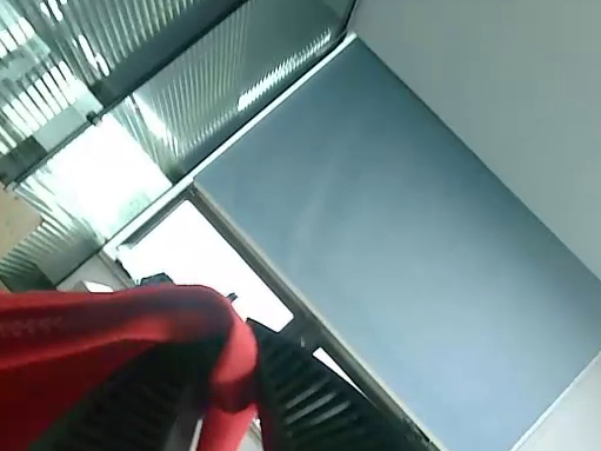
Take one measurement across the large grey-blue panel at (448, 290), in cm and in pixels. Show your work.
Physical size ≈ 161.4 cm
Edge pixels: (271, 113), (555, 397)
Apparent size = sqrt((555 - 271)^2 + (397 - 113)^2) = 402 px
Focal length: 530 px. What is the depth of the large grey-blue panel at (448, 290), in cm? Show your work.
Distance = focal length * physical size / apparent size = 530 * 161.4 / 402 = 212.8 cm
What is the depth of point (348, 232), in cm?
214.6
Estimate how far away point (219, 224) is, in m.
2.240
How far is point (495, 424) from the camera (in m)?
2.143
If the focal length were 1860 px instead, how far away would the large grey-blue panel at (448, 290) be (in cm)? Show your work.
Distance = focal length * physical size / apparent size = 1860 * 161.4 / 402 = 746.8 cm
